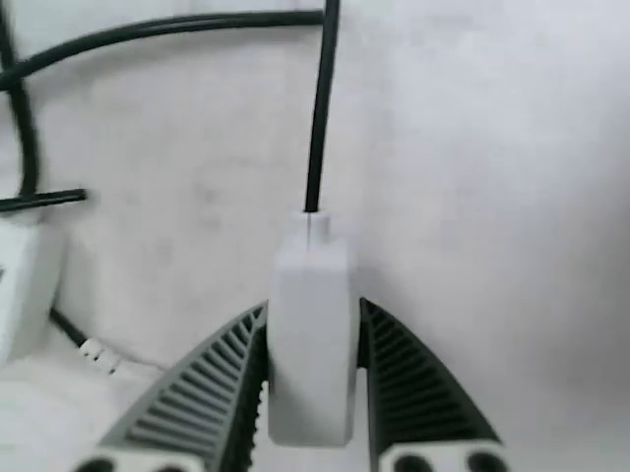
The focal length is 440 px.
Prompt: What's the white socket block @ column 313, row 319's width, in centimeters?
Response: 2.2 centimeters

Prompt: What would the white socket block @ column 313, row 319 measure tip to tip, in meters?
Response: 0.058 meters

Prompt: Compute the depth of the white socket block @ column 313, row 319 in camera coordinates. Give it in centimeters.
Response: 10.8 centimeters

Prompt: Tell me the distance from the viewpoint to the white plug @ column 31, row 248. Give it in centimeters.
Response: 14.4 centimeters

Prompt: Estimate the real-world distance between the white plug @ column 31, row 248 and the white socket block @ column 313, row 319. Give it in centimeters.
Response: 9.9 centimeters

